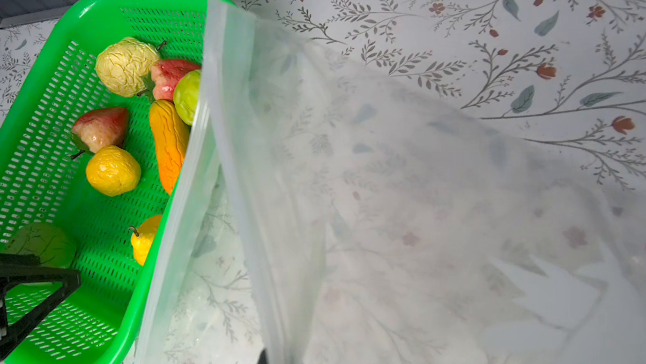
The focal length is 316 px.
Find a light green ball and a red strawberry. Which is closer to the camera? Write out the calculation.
Light green ball: pixel (188, 97), depth ≈ 33.8 cm
Red strawberry: pixel (102, 128), depth ≈ 38.9 cm
Compare the depths: 33.8 < 38.9
Closer to the camera: light green ball
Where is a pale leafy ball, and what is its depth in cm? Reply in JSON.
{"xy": [126, 66], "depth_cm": 39.3}
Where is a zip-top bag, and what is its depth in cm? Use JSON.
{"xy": [431, 203], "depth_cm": 30.1}
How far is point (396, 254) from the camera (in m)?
0.297
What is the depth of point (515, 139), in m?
0.296
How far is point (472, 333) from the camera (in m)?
0.264
